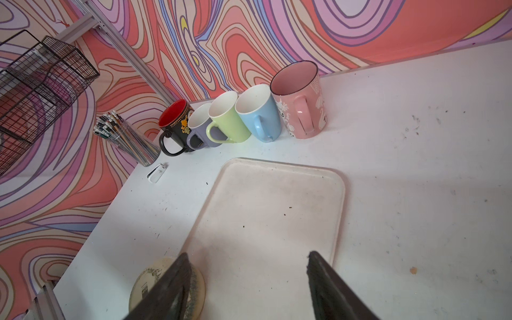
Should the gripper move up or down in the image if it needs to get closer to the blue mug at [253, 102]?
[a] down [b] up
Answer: [b] up
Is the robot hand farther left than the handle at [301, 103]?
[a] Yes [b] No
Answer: [a] Yes
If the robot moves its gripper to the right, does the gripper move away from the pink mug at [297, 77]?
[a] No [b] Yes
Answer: [a] No
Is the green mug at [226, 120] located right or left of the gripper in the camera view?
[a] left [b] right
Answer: [a] left
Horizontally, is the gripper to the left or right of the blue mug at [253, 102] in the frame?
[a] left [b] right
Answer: [a] left
